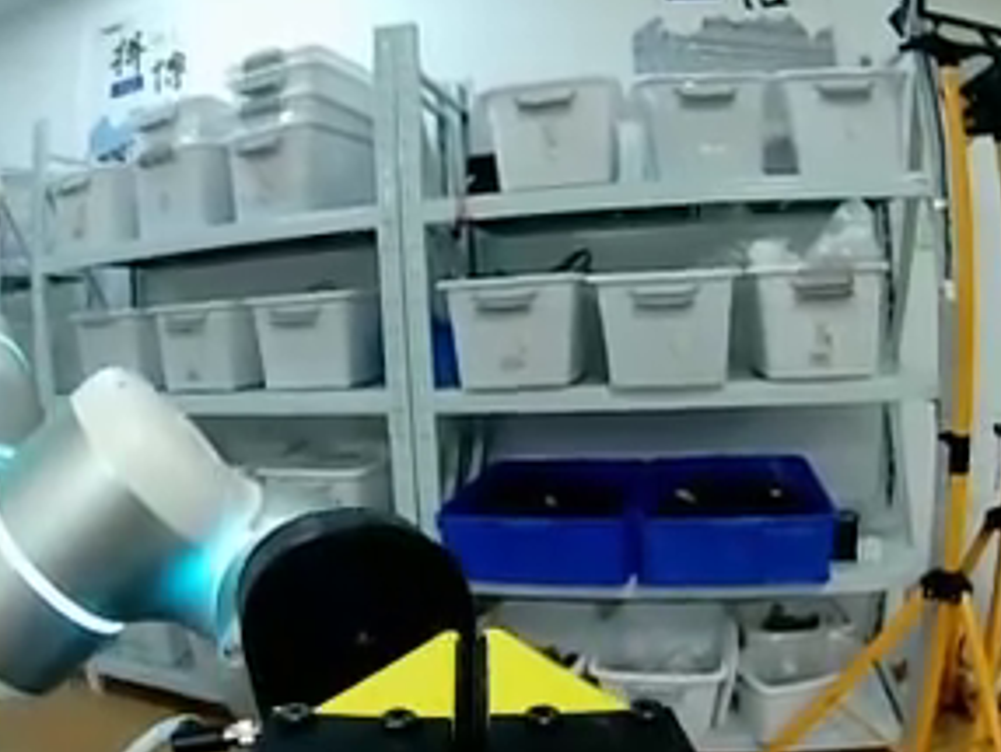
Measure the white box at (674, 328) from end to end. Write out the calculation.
Actual span ≈ 24.9 cm
Endpoints: (603, 328), (729, 328)
Span in the image = 729 − 603 = 126 px
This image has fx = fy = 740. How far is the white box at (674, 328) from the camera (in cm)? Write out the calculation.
Distance from the camera = focal length × actual span / span in the image = 740 × 24.9 / 126 = 146.2 cm
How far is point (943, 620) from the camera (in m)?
1.255
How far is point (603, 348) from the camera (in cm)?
156.6
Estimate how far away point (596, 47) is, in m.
1.966
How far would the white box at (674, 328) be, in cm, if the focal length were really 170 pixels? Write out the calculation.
Distance from the camera = focal length × actual span / span in the image = 170 × 24.9 / 126 = 33.6 cm
